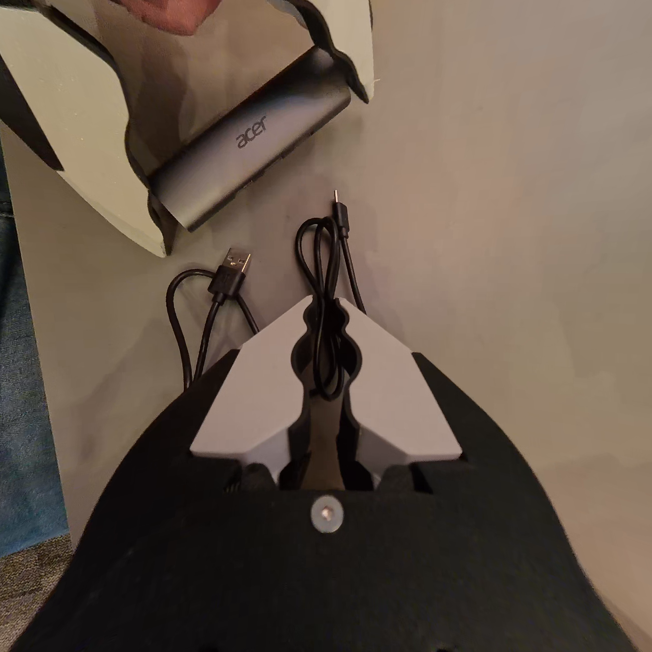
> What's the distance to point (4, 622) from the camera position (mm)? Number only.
785
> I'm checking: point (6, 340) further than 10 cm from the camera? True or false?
true
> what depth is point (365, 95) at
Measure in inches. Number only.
5.6
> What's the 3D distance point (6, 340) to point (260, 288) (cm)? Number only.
16.8
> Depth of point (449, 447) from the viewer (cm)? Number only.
6.5
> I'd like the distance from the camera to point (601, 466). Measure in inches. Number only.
6.0
